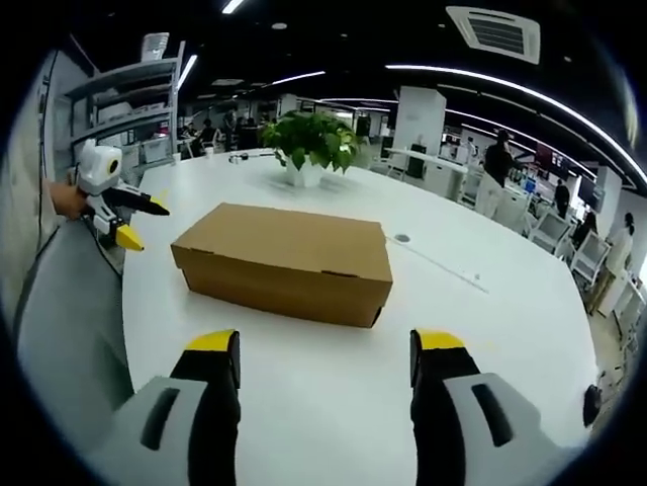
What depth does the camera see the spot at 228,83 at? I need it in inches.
182.7 inches.
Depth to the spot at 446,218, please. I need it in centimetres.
66.7 centimetres.
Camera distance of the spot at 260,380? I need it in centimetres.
19.3 centimetres.
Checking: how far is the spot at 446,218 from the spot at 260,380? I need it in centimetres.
73.0 centimetres.
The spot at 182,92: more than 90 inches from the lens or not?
Yes.
